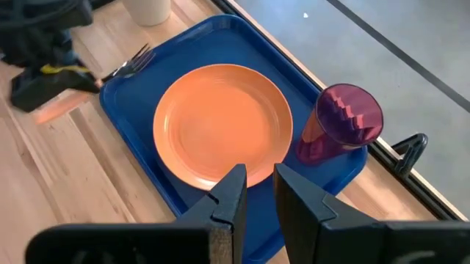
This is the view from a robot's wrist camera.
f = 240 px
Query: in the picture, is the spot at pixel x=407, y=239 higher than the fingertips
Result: No.
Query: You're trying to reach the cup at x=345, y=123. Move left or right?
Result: I'd say right.
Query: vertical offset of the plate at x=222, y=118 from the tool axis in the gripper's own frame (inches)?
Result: It's 3.2 in down.
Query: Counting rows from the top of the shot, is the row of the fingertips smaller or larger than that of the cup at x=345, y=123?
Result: The row number is larger for the fingertips.
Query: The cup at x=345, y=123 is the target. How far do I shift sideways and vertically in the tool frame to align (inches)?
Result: It's 4.9 in right and 1.6 in down.
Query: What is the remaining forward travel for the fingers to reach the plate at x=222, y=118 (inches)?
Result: 13.7 in in the pointing direction.
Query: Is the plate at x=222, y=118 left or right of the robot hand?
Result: I'd say left.
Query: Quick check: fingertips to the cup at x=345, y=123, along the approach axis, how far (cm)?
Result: 19.4 cm ahead.
